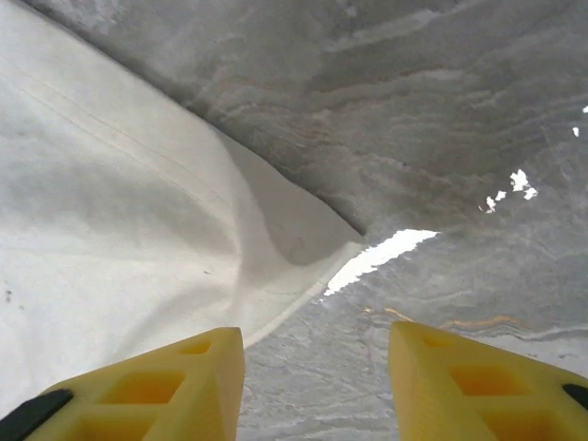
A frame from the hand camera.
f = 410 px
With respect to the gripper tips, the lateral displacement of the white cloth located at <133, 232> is 6 cm to the left.
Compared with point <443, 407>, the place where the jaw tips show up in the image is higher.
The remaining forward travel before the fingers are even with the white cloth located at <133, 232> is 5 cm.
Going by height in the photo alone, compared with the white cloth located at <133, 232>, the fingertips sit lower.
